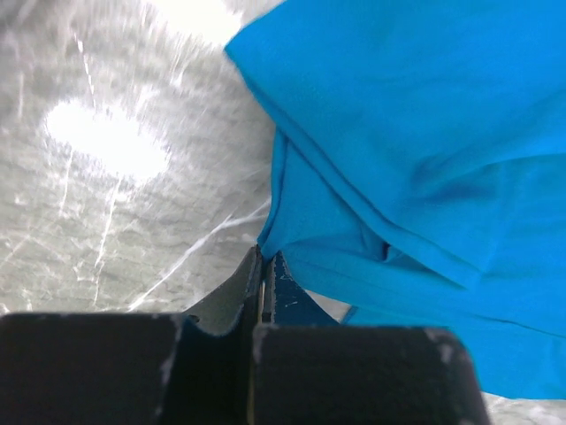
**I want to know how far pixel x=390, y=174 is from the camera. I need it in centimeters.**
Maybe 18.5 cm.

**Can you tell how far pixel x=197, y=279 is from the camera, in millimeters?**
201 mm from the camera.

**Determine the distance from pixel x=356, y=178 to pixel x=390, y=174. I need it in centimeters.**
Around 1.9 cm, point to point.

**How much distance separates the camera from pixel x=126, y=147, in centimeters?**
Maybe 16.7 cm.

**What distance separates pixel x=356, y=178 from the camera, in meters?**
The depth is 0.182 m.

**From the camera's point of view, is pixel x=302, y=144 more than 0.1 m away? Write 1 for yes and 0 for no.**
1

